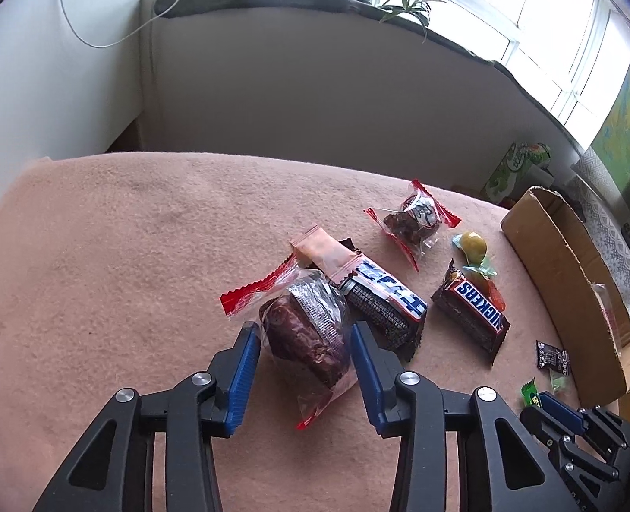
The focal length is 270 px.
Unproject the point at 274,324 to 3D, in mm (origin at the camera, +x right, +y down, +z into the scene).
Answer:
(-17, 28, 106)

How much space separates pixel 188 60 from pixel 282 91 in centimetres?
24.1

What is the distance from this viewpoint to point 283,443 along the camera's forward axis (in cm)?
10.3

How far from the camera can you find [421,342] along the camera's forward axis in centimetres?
15.3

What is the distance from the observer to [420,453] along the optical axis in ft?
0.15

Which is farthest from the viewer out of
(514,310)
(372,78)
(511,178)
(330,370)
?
(511,178)

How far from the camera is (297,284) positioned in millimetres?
116

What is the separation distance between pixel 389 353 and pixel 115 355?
0.14 metres

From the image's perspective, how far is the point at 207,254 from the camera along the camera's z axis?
15.5 cm

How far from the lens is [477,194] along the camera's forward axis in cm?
83.5

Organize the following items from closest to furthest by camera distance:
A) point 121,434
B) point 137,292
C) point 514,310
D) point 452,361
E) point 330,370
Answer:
1. point 121,434
2. point 330,370
3. point 137,292
4. point 452,361
5. point 514,310

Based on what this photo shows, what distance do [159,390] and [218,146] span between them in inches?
26.38

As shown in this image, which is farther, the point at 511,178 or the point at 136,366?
the point at 511,178

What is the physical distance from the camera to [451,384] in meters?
0.14

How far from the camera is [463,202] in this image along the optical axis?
10.52 inches

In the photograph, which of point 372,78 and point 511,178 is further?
point 511,178

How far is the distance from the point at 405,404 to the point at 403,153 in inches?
30.07

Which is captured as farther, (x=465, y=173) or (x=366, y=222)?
(x=465, y=173)

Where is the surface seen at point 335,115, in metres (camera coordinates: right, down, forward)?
(0.055, -0.353, 0.602)

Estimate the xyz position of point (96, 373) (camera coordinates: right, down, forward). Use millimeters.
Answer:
(-115, 62, 94)

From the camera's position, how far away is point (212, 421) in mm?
61

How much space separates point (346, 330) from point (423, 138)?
2.400ft

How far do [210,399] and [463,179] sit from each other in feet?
3.18
